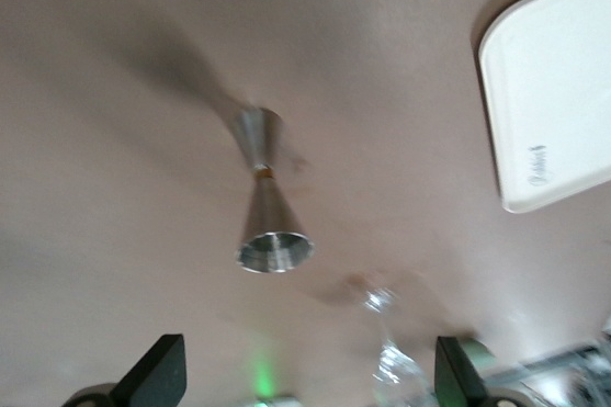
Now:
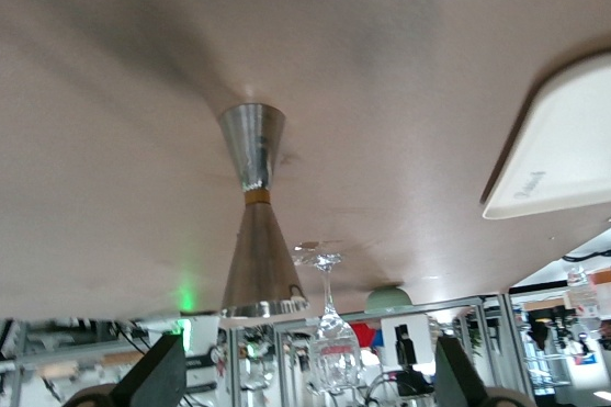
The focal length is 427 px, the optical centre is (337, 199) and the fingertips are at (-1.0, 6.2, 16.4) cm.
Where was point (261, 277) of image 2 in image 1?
[265, 217]
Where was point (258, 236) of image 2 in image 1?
[265, 196]
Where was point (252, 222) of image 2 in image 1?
[259, 190]
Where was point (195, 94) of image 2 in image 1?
[206, 105]
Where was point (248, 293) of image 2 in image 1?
[255, 228]
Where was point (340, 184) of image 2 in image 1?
[355, 191]
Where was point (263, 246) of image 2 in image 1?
[270, 201]
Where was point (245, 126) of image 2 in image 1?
[250, 128]
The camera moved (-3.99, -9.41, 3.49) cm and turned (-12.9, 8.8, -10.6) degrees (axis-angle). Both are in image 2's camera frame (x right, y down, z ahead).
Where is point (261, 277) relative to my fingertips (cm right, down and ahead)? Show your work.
Match in image 1: (265, 217)
Lens distortion: small
Without the rotation = (265, 217) rotated by (12.9, -8.8, 10.6) degrees = (200, 98)
Disparity in y = 98 − 277 = -179 px
Pixels from centre = 98 − 199 = -101 px
Depth = (focal length × move down − pixels from centre × move ahead) / disparity = (427 × (-9.41) − (-101) × 3.49) / (-179) = (-4018.07 − (-352.49)) / (-179) = -3665.58 / (-179) = 20.5 cm
Right of the camera = (x − centre x) × depth / focal length = (261 − 337) × 20.5 / 427 = -3.6 cm
Down from the camera = (y − centre y) × depth / focal length = (277 − 199) × 20.5 / 427 = 3.7 cm
From the fingertips = (right, down, depth) − fingertips = (-3.6, 3.7, 20.5) − (-1.0, 6.2, 16.4) = (-2.6, -2.5, 4.1) cm
Between the fingers? no
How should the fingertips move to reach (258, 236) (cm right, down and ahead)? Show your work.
Match in image 1: (265, 196)
Lens distortion: small
Without the rotation = (265, 196) rotated by (12.9, -8.8, 10.6) degrees = (203, 76)
Disparity in y = 76 − 236 = -160 px
Pixels from centre = 76 − 199 = -123 px
Depth = (focal length × move down − pixels from centre × move ahead) / disparity = (427 × (-9.41) − (-123) × 3.49) / (-160) = (-4018.07 − (-429.27)) / (-160) = -3588.8 / (-160) = 22.4 cm
Right of the camera = (x − centre x) × depth / focal length = (258 − 337) × 22.4 / 427 = -4.1 cm
Down from the camera = (y − centre y) × depth / focal length = (236 − 199) × 22.4 / 427 = 1.9 cm
From the fingertips = (right, down, depth) − fingertips = (-4.1, 1.9, 22.4) − (-1.0, 6.2, 16.4) = (-3.1, -4.3, 6.0) cm
Between the fingers? no
